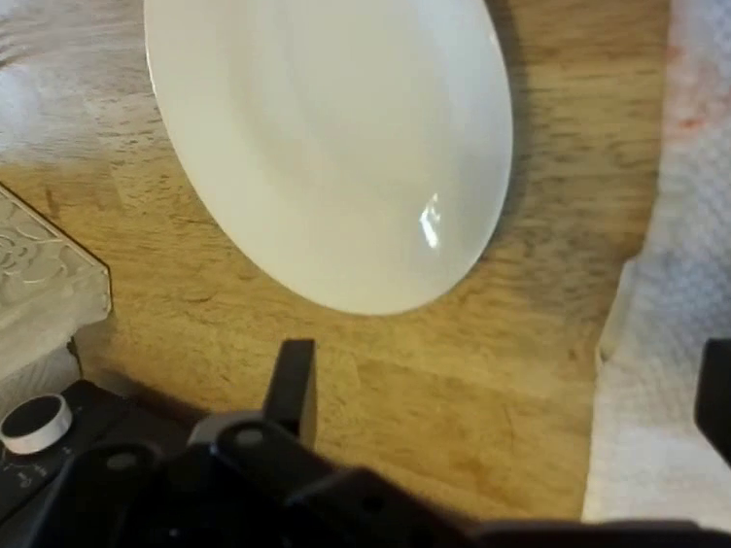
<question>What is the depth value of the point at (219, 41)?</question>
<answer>29.9 cm</answer>
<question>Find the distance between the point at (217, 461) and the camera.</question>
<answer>11.2 cm</answer>
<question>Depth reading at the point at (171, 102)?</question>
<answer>33.2 cm</answer>
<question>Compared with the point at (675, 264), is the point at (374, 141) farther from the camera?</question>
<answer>yes</answer>
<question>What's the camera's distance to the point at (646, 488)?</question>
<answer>26.1 cm</answer>
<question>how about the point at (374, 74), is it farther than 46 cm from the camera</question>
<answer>no</answer>
